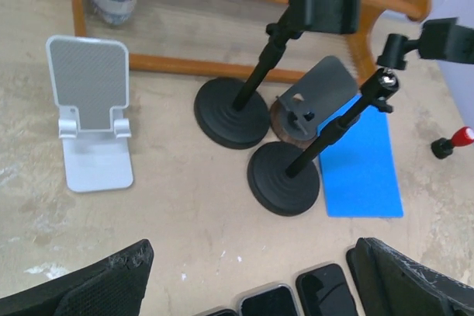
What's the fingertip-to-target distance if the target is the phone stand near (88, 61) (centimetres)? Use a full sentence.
The Euclidean distance from the gripper fingertips to the phone stand near (88, 61) is 26.1cm.
